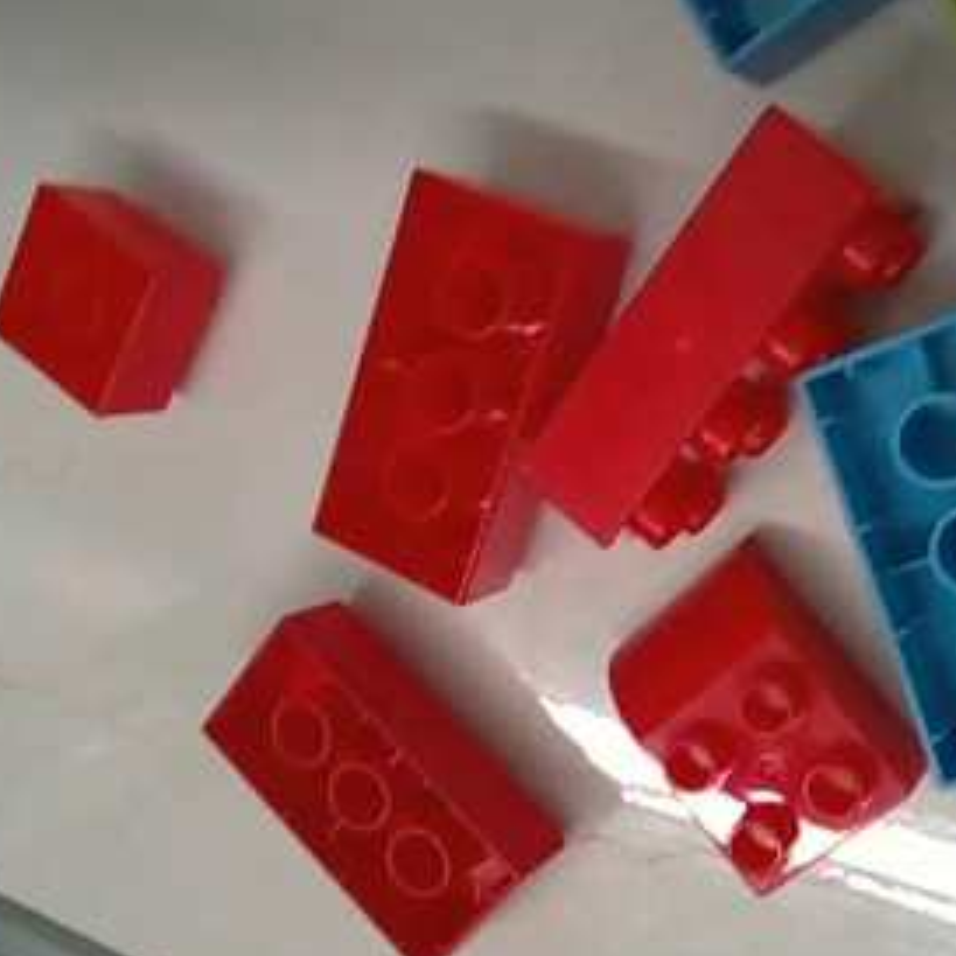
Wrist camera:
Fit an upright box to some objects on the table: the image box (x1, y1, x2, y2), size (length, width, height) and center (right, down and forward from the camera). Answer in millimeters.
1. red toy brick: [529, 109, 928, 546]; [61, 26, 31]; [39, -19, 209] mm
2. red toy brick: [609, 539, 928, 896]; [45, 34, 22]; [46, 37, 217] mm

